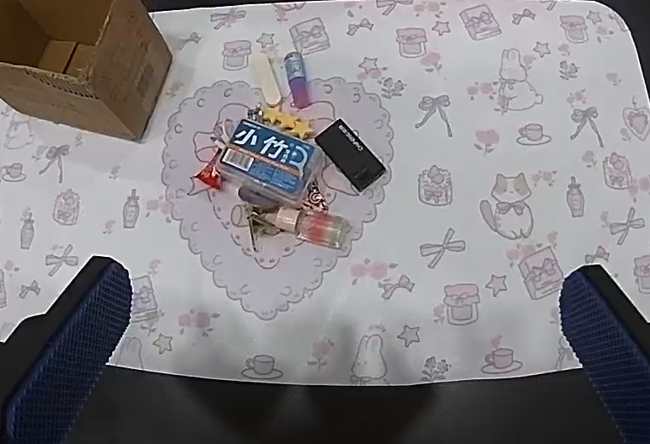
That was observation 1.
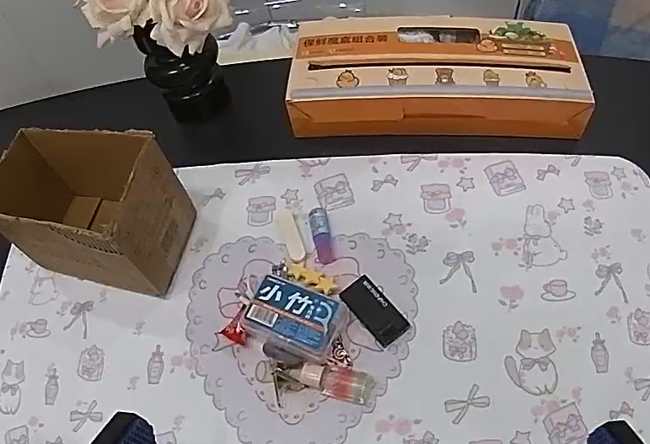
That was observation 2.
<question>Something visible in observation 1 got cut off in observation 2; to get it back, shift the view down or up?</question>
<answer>down</answer>
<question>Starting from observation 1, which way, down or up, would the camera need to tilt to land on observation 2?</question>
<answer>up</answer>
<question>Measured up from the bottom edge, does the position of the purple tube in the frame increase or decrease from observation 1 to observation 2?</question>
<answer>decrease</answer>
